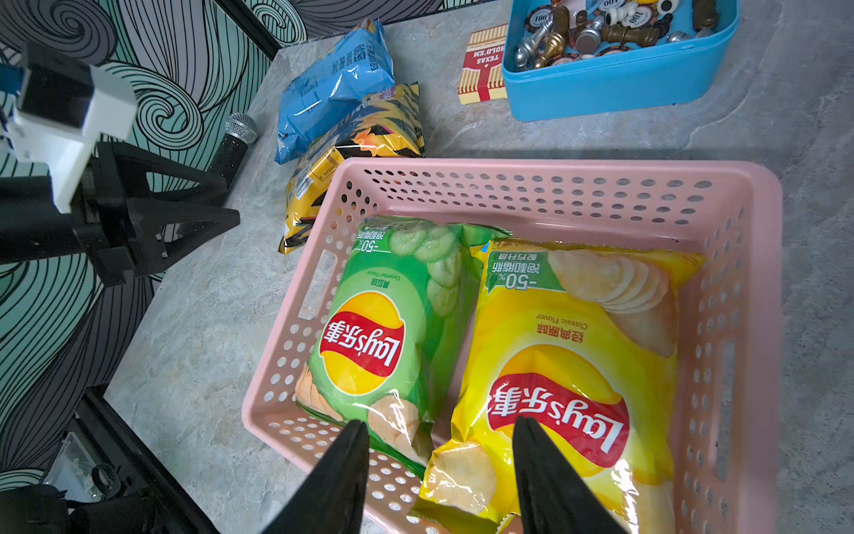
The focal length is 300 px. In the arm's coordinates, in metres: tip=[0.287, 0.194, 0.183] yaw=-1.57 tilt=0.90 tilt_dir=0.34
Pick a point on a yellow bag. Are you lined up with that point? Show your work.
Yellow bag: at (574, 353)
Where the gripper would land if it went straight down: (503, 411)
Offset right in the image ~ 0.045 m
Offset up in the image ~ 0.032 m
Image right, in the arm's axes = (cos(yaw), sin(yaw)) = (cos(-1.57), sin(-1.57)) = (0.001, -1.000)
Image up, in the arm's axes = (-sin(yaw), cos(yaw)) = (1.000, 0.001)
Move = offset right * image right + offset up * image up = 0.045 * (0.001, -1.000) + 0.032 * (1.000, 0.001) = (0.032, -0.045) m
Target = tip + move = (0.287, 0.194) + (0.032, -0.045) = (0.319, 0.149) m
Length of the move = sqrt(0.032**2 + (-0.045)**2) = 0.055 m
Lined up (within 0.02 m)? 0.055 >= 0.02, so no
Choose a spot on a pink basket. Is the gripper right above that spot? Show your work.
Pink basket: at (698, 206)
Where the gripper would land if it went straight down: (503, 411)
Offset right in the image ~ 0.138 m
Offset up in the image ~ 0.125 m
Image right, in the arm's axes = (cos(yaw), sin(yaw)) = (cos(-1.57), sin(-1.57)) = (0.001, -1.000)
Image up, in the arm's axes = (-sin(yaw), cos(yaw)) = (1.000, 0.001)
Move = offset right * image right + offset up * image up = 0.138 * (0.001, -1.000) + 0.125 * (1.000, 0.001) = (0.125, -0.138) m
Target = tip + move = (0.287, 0.194) + (0.125, -0.138) = (0.412, 0.056) m
Length of the move = sqrt(0.125**2 + (-0.138)**2) = 0.186 m
Lined up (within 0.02 m)? 0.186 >= 0.02, so no
